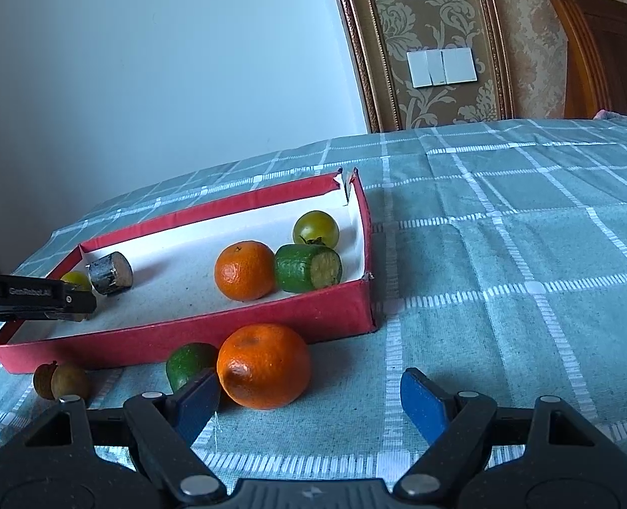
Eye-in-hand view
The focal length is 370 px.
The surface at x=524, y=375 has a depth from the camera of 0.14 metres.
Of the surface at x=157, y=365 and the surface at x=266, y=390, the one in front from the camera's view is the surface at x=266, y=390.
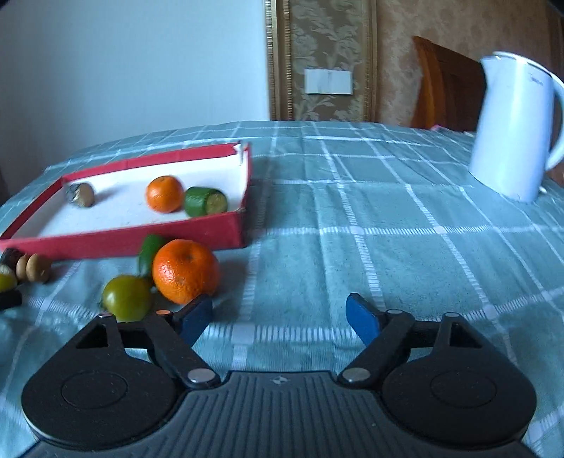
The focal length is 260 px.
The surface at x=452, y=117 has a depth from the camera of 0.86 metres.
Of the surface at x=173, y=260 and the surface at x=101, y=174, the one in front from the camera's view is the surface at x=173, y=260.
